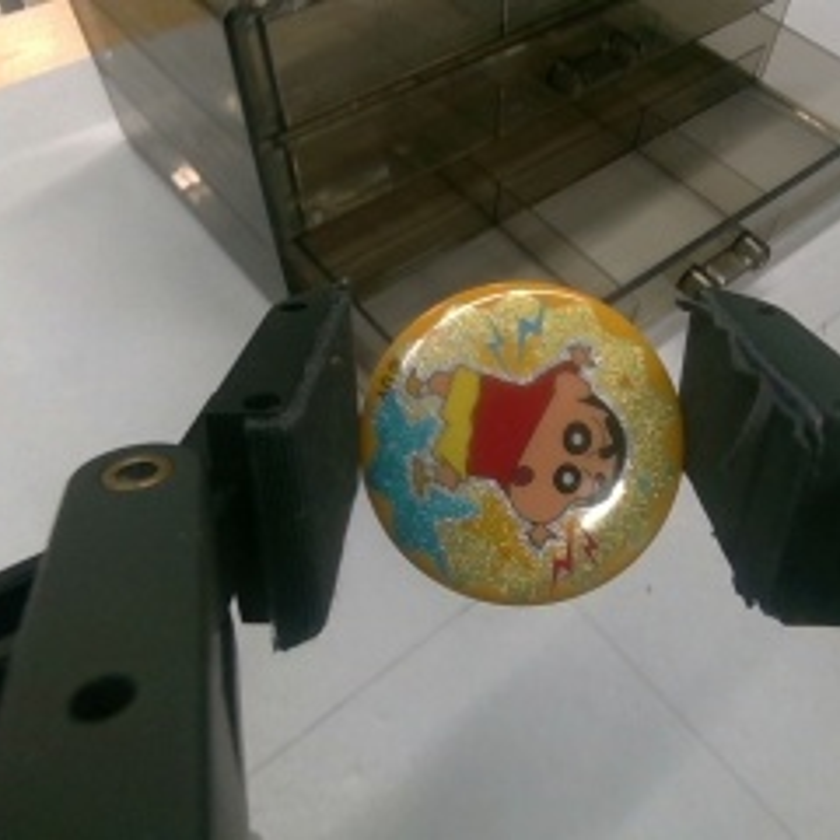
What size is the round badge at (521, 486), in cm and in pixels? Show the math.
Actual span ≈ 4.1 cm
Opposite edges: (521, 285), (521, 603)
Span in pixels = 603 - 285 = 318 px
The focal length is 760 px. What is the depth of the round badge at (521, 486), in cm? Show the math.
Depth = focal length * actual span / span in pixels = 760 * 4.1 / 318 = 9.8 cm
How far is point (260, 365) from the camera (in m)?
0.090
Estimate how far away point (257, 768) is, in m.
0.170
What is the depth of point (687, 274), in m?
0.236
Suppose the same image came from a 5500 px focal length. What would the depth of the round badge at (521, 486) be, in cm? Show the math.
Depth = focal length * actual span / span in pixels = 5500 * 4.1 / 318 = 70.9 cm
